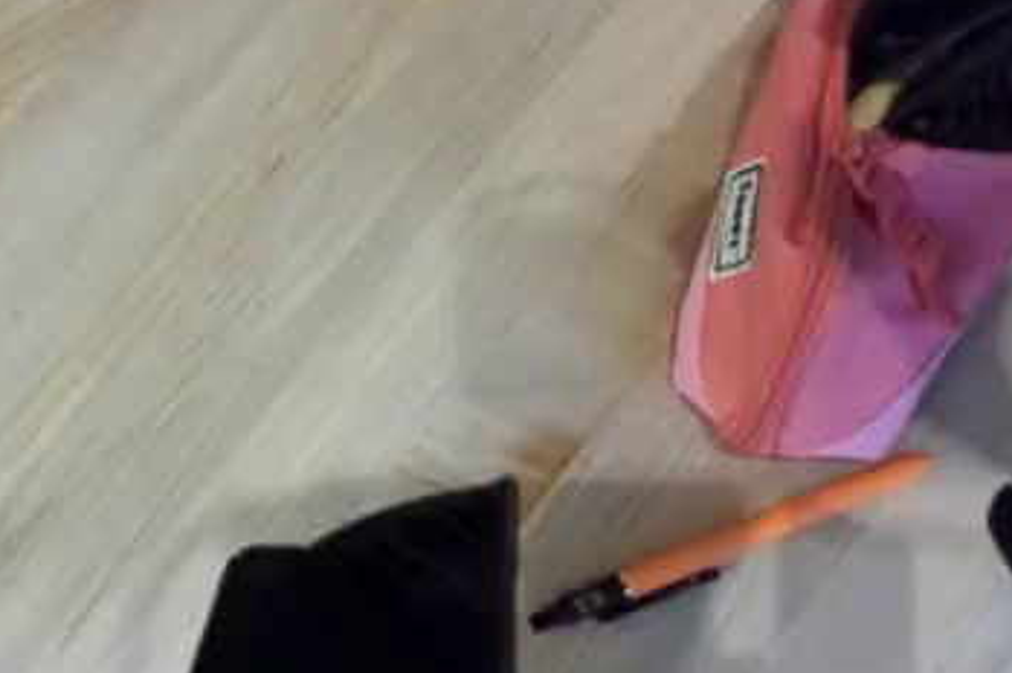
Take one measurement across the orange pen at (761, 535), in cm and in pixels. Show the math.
True span ≈ 14.4 cm
Edge pixels: (535, 628), (930, 467)
Span in the image = √((930 − 535)² + (628 − 467)²) = 427 px
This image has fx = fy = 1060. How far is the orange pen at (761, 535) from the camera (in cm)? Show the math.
Distance from the camera = focal length × true span ÷ span in the image = 1060 × 14.4 ÷ 427 = 35.7 cm
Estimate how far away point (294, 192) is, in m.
0.37
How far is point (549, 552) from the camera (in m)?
0.35
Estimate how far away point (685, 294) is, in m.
0.37
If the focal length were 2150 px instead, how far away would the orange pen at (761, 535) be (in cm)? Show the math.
Distance from the camera = focal length × true span ÷ span in the image = 2150 × 14.4 ÷ 427 = 72.5 cm
